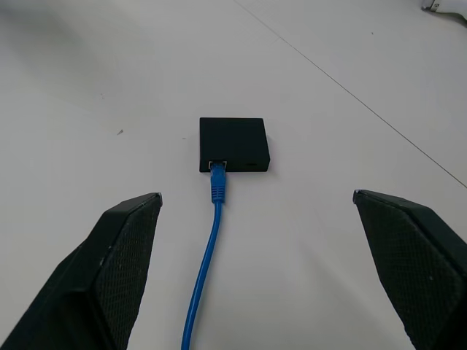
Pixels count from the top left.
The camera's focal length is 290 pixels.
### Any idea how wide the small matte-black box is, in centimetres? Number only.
5.1

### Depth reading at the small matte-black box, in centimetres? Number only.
22.1

